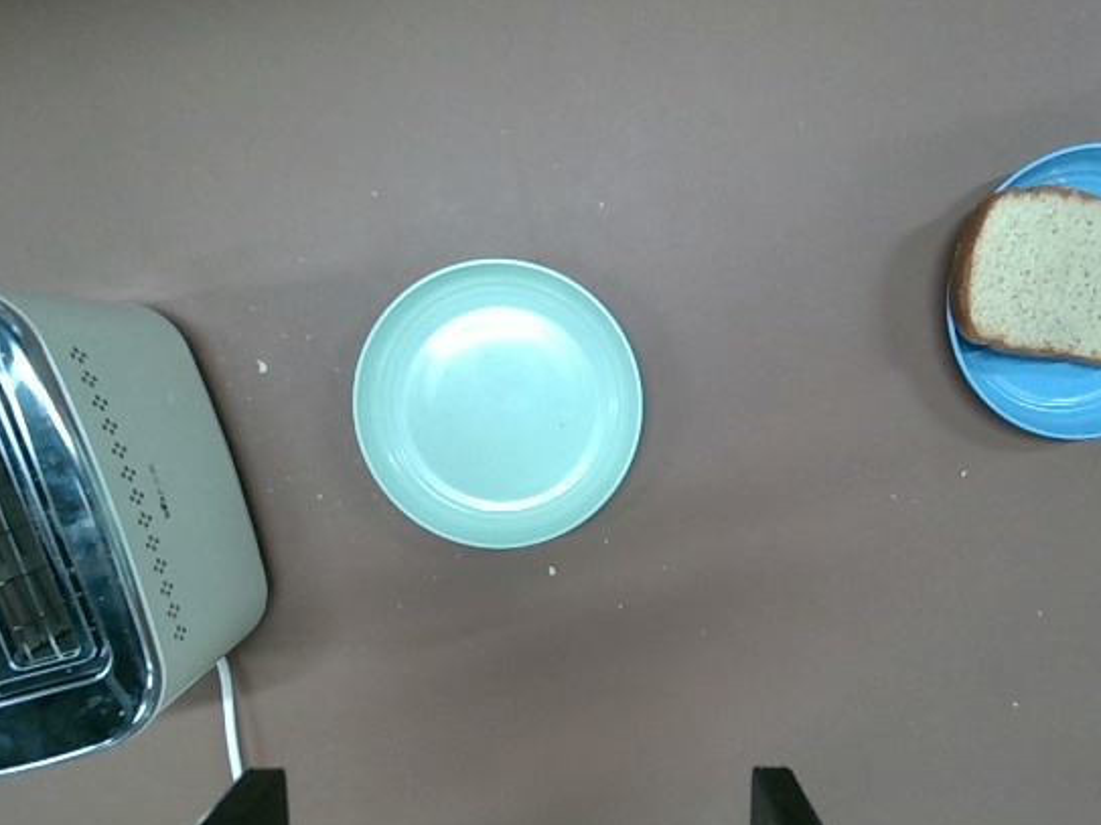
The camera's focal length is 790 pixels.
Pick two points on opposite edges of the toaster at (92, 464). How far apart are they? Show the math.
Physical size ≈ 25.1 cm
Edge pixels: (92, 303), (92, 751)
Size in pixels = 751 − 303 = 448 px
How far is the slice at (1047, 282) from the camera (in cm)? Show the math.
Physical size ≈ 10.9 cm
Edge pixels: (1037, 356), (1061, 188)
Size in pixels = √((1061 − 1037)² + (356 − 188)²) = 170 px
Distance = focal length × physical size ÷ size in pixels = 790 × 10.9 ÷ 170 = 50.7 cm
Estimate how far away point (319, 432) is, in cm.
56.7
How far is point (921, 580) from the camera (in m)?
0.59
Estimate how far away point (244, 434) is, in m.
0.57
